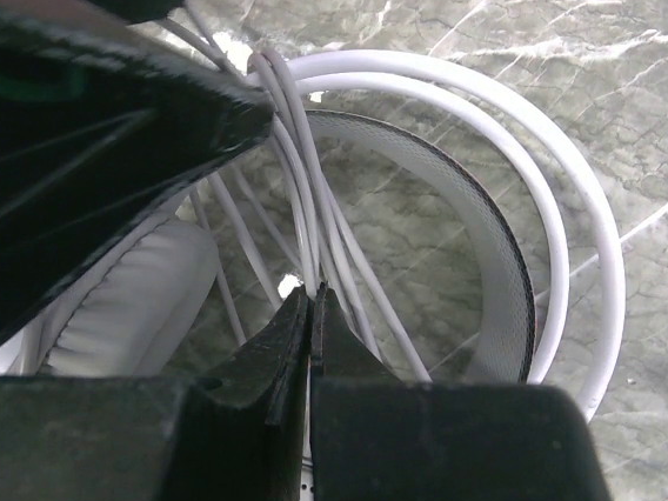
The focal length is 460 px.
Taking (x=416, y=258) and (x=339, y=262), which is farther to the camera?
(x=416, y=258)

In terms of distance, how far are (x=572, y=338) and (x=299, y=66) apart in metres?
0.148

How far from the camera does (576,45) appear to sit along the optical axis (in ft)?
0.568

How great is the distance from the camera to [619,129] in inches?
6.87

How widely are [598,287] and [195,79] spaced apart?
170 millimetres

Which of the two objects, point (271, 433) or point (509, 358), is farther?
point (509, 358)

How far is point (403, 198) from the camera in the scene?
19.0 cm

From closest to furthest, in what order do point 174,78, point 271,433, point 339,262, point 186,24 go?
point 271,433 < point 174,78 < point 339,262 < point 186,24

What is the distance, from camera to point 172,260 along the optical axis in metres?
0.142

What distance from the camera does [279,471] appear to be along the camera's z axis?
6.2cm

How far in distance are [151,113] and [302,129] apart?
6.0cm

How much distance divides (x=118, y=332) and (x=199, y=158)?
0.196 ft

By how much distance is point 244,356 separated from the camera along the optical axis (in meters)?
0.090

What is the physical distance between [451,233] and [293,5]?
11.5 cm

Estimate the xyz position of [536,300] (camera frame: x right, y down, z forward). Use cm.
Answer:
(8.2, 2.0, 18.7)

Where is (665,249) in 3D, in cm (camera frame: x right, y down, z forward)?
(12.7, 0.0, 17.7)

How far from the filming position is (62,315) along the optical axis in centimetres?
12.2

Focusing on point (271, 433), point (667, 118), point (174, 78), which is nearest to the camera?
point (271, 433)

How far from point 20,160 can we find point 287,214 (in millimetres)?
134

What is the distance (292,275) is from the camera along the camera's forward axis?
7.96 inches

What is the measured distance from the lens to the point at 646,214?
17.6 centimetres

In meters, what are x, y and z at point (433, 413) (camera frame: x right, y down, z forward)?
(0.007, 0.011, 0.032)
